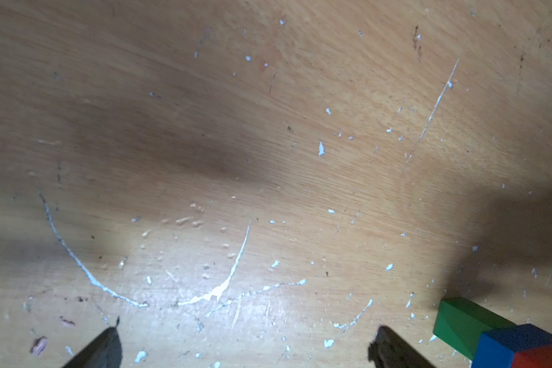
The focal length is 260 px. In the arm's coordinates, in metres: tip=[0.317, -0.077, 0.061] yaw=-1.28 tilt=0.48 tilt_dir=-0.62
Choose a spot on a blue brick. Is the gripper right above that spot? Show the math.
Blue brick: at (500, 342)
Where the gripper would land: (204, 273)
Error right in the picture ~ 0.197 m
Error up in the picture ~ -0.061 m
Picture right, in the arm's axes = (cos(yaw), sin(yaw)) = (cos(-1.28), sin(-1.28)) = (0.287, -0.958)
Picture up, in the arm's axes = (-sin(yaw), cos(yaw)) = (0.958, 0.287)
Move = error right * picture right + error up * picture up = 0.197 * (0.287, -0.958) + (-0.061) * (0.958, 0.287) = (-0.002, -0.206) m
Goal = tip + move = (0.317, -0.077) + (-0.002, -0.206) = (0.315, -0.283) m
Distance to move = sqrt((-0.002)**2 + (-0.206)**2) = 0.206 m
Lined up (within 0.02 m)? 0.206 >= 0.02, so no
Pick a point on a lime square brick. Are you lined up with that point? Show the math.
Lime square brick: at (465, 319)
Where the gripper would land: (204, 273)
Error right in the picture ~ 0.209 m
Error up in the picture ~ -0.065 m
Picture right, in the arm's axes = (cos(yaw), sin(yaw)) = (cos(-1.28), sin(-1.28)) = (0.287, -0.958)
Picture up, in the arm's axes = (-sin(yaw), cos(yaw)) = (0.958, 0.287)
Move = error right * picture right + error up * picture up = 0.209 * (0.287, -0.958) + (-0.065) * (0.958, 0.287) = (-0.002, -0.219) m
Goal = tip + move = (0.317, -0.077) + (-0.002, -0.219) = (0.315, -0.296) m
Distance to move = sqrt((-0.002)**2 + (-0.219)**2) = 0.219 m
Lined up (within 0.02 m)? 0.219 >= 0.02, so no
